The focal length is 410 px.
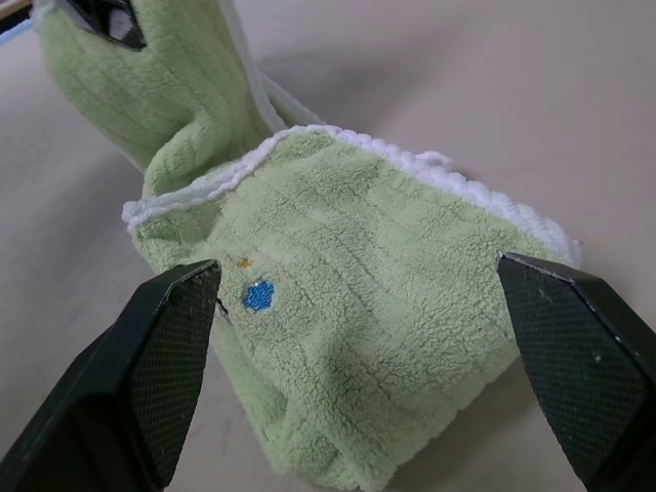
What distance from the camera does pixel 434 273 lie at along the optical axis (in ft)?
0.42

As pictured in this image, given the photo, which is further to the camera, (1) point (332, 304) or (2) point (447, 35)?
(2) point (447, 35)

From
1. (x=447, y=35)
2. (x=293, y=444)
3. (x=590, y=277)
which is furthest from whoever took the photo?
(x=447, y=35)

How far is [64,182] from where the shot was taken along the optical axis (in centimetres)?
26.4

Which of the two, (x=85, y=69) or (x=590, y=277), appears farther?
(x=85, y=69)

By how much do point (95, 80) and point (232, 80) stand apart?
60 mm

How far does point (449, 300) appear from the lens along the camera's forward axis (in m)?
0.12

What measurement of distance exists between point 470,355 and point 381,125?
0.14m

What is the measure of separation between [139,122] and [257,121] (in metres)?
0.06

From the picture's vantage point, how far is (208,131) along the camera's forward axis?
194mm

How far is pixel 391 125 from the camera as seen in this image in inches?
8.26

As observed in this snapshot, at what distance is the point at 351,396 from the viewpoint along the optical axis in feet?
0.37

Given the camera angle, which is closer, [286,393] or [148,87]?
[286,393]

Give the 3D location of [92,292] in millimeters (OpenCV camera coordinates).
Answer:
(-115, 23, 200)

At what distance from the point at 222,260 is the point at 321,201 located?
1.77 inches

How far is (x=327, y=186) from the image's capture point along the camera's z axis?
0.544ft

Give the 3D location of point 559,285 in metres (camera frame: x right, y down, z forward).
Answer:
(0.045, 0.007, 0.076)

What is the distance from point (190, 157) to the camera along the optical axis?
0.20 metres

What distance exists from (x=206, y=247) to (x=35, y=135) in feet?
0.83

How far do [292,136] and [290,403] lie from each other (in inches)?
4.80

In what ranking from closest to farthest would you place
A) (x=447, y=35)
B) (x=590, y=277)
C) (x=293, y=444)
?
(x=590, y=277) → (x=293, y=444) → (x=447, y=35)

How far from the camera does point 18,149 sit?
30.7 centimetres

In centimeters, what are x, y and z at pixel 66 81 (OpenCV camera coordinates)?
(-11.7, -7.5, 18.2)
